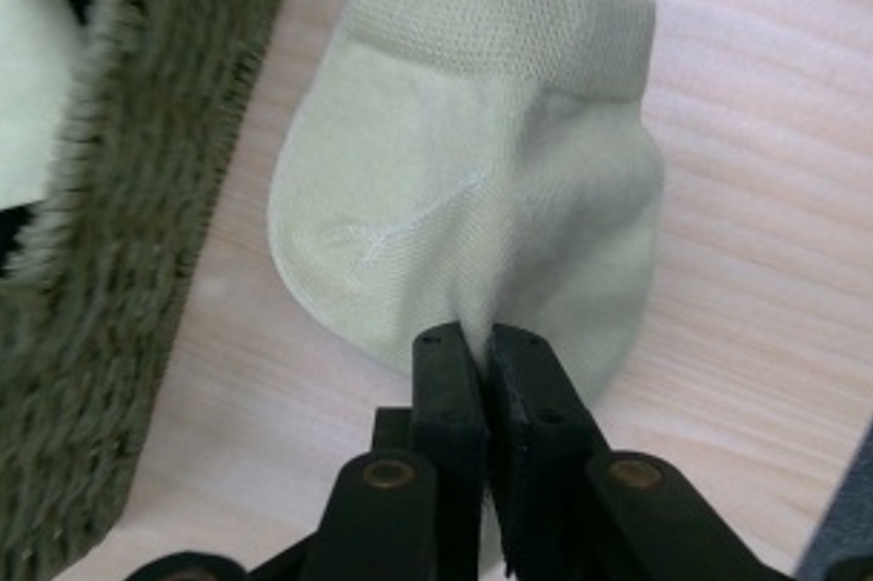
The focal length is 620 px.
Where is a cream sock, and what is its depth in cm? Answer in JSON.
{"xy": [465, 201], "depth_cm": 11.9}
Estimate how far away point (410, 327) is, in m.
0.14
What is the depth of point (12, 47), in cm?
15.6
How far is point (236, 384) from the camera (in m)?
0.19
